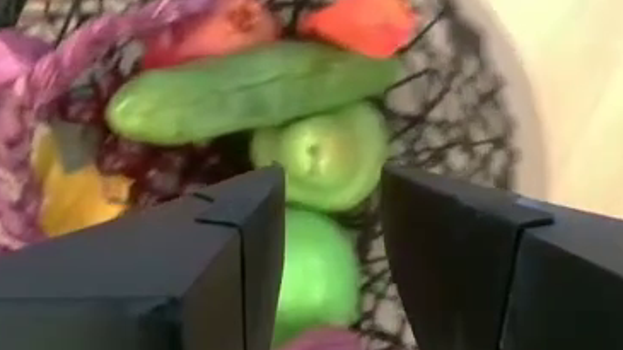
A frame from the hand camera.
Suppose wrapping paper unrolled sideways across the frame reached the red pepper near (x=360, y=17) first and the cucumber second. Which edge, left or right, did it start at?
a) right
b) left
a
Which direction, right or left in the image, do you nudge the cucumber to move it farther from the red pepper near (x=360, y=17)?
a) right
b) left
b
